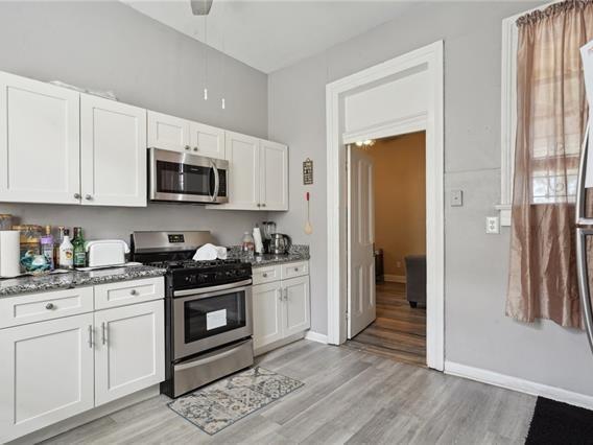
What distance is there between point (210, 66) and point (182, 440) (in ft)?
10.5

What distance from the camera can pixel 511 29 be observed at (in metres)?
2.36

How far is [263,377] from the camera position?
2562 mm

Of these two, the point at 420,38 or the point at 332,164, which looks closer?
the point at 420,38

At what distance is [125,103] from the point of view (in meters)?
2.53

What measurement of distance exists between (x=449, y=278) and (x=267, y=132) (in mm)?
2538

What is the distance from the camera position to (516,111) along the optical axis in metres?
2.34

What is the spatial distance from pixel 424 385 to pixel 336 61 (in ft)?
9.92

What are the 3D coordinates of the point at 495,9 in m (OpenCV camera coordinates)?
(1.43, -1.53, 2.44)

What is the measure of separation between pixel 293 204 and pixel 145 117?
1754 mm

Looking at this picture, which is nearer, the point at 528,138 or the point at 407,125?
the point at 528,138

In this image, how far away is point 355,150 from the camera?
11.7ft

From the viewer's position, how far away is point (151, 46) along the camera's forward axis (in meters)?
2.86

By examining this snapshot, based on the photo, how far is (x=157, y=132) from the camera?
8.43 ft

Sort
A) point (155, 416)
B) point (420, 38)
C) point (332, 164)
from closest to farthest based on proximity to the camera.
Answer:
point (155, 416)
point (420, 38)
point (332, 164)

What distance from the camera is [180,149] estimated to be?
2.74m

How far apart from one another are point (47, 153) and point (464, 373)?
331cm

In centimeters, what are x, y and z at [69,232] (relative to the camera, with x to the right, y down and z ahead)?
(-163, 7, 230)

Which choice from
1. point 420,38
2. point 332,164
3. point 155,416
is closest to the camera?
point 155,416

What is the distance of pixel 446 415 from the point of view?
209 centimetres

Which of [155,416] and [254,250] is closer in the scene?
[155,416]

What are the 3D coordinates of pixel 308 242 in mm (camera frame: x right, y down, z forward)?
(124, 219, 3562)

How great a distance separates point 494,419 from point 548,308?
2.56 ft
